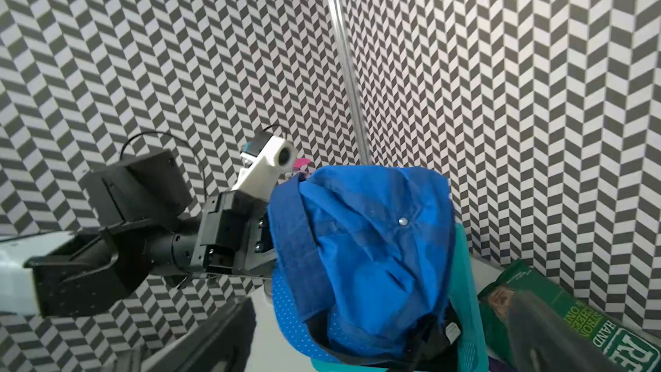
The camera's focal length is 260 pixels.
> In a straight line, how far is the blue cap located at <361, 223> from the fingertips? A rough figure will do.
approximately 14 cm
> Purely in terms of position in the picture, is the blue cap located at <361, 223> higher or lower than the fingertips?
higher
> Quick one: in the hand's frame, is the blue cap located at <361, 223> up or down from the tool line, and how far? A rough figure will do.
down 7 cm
